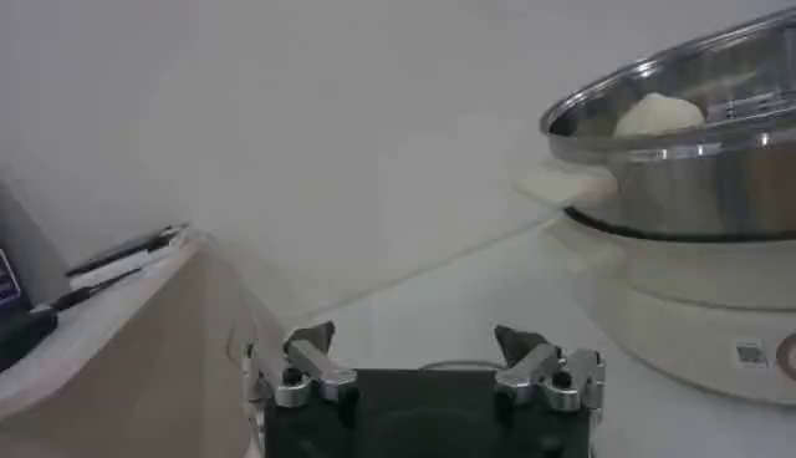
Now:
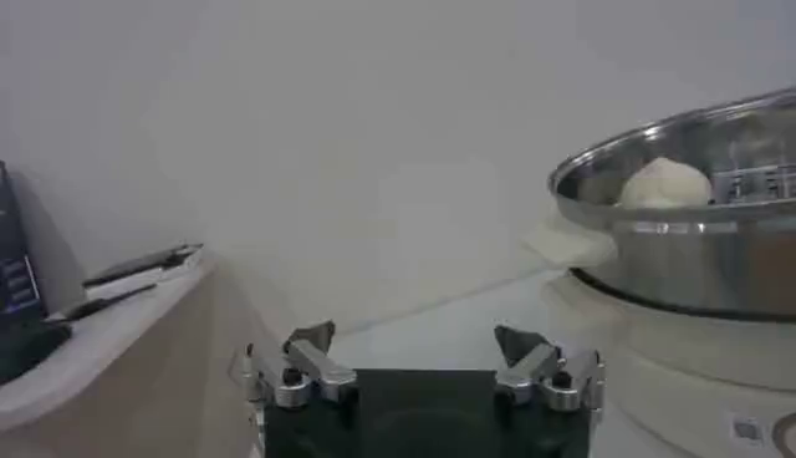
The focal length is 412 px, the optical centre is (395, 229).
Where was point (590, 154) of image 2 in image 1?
[581, 95]
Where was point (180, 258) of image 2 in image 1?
[166, 239]
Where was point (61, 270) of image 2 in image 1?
[42, 262]
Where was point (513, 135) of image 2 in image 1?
[497, 86]
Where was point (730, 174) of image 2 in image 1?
[724, 107]
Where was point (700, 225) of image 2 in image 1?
[699, 147]
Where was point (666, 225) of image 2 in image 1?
[664, 151]
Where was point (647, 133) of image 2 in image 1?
[639, 70]
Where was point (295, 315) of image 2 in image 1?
[289, 289]
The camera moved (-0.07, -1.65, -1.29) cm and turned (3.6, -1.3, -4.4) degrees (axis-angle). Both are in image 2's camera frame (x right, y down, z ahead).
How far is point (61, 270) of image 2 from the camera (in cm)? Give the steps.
Match in image 1: (42, 262)
Lens distortion: small
Without the rotation = (42, 262) rotated by (-3.6, 1.3, 4.4) degrees = (54, 261)
Shift in y = 261 − 270 = -9 px, too small to triangulate
Depth ≈ 65.5 cm
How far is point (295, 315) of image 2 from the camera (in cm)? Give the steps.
Match in image 1: (289, 289)
Lens distortion: small
Without the rotation = (289, 289) rotated by (-3.6, 1.3, 4.4) degrees = (293, 307)
Shift in y = 307 − 315 = -8 px, too small to triangulate
Depth ≈ 70.8 cm
